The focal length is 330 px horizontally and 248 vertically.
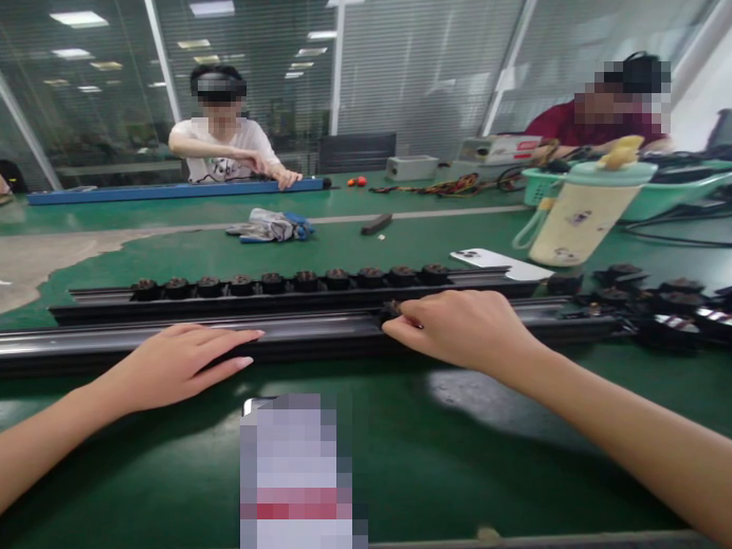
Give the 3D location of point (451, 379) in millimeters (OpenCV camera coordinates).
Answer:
(82, 141, 352)

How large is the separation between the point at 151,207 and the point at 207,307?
1.127 m

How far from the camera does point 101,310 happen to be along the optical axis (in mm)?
346

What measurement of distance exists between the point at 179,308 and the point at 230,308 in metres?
0.067

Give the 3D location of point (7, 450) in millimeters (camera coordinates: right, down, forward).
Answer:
(-224, 148, 138)

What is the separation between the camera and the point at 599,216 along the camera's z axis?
592 mm

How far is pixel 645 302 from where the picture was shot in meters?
0.521

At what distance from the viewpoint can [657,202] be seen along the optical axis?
92.6 centimetres

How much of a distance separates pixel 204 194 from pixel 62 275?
0.808m

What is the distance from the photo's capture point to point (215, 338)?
268mm

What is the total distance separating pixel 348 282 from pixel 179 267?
1.113ft

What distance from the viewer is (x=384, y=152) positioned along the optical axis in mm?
2290

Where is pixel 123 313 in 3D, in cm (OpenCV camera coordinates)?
(-30.6, 6.1, 35.4)

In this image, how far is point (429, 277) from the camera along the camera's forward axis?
48.6cm

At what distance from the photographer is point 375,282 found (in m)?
0.458

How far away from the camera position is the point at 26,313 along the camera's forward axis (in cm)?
36.6
